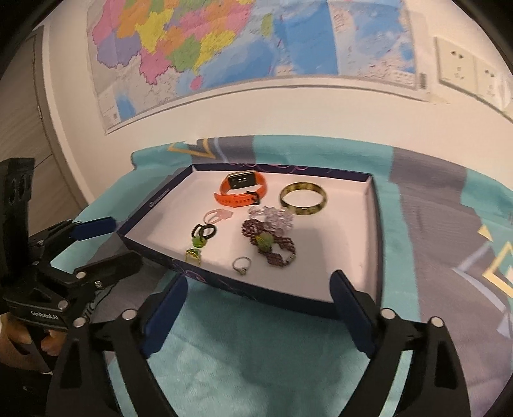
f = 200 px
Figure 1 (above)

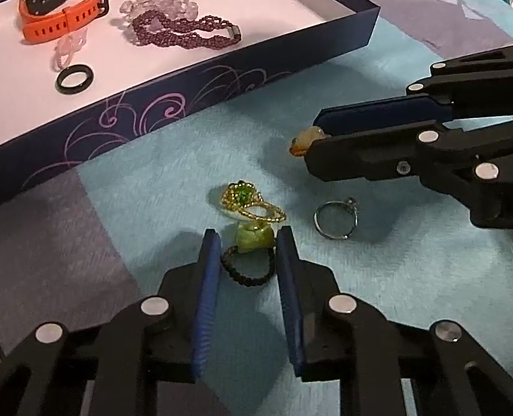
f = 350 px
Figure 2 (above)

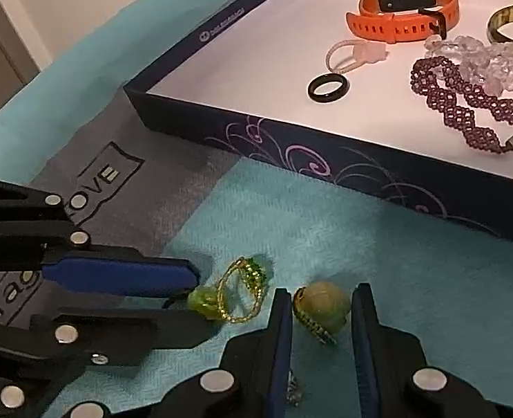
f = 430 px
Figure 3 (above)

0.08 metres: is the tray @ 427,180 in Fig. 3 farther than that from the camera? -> Yep
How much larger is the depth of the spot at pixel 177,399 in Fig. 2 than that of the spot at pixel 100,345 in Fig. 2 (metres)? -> Depth difference is 0.037 metres.
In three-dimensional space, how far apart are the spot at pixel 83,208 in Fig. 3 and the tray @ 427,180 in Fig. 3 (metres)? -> 0.192 metres or so.
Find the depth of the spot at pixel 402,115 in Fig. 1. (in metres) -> Estimated at 0.221 metres.
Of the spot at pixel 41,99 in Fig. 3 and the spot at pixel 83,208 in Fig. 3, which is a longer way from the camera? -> Probably the spot at pixel 41,99 in Fig. 3.
